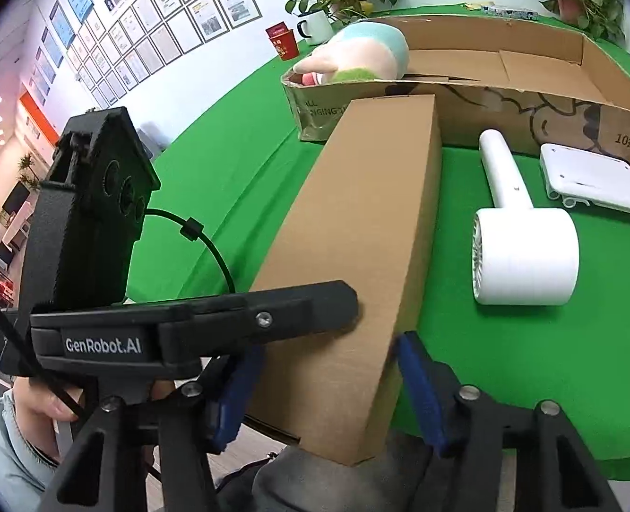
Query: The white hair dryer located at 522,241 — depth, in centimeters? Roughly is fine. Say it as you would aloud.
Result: twelve centimetres
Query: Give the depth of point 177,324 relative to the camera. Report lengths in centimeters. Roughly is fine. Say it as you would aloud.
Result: seven centimetres
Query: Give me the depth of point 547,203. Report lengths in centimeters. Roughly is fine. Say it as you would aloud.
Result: seventeen centimetres
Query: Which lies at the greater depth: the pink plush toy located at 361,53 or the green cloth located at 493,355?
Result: the pink plush toy
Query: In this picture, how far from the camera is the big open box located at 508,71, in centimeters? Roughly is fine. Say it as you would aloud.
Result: thirty centimetres
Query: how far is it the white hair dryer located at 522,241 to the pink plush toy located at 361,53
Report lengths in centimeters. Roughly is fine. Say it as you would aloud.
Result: twenty-five centimetres
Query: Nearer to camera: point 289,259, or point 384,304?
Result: point 384,304
